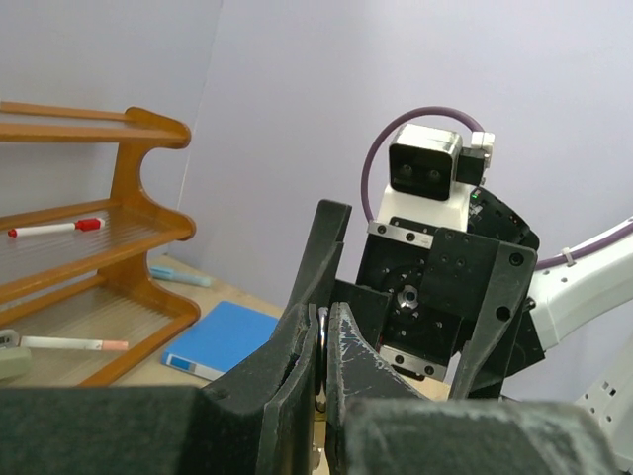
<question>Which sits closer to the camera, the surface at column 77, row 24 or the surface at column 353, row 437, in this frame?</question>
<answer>the surface at column 353, row 437</answer>
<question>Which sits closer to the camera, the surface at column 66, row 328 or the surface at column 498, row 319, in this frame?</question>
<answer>the surface at column 498, row 319</answer>
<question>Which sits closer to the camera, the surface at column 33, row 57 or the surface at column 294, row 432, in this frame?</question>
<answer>the surface at column 294, row 432</answer>
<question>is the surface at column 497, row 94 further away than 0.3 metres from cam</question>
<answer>yes</answer>
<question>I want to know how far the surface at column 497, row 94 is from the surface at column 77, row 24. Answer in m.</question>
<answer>0.618 metres</answer>
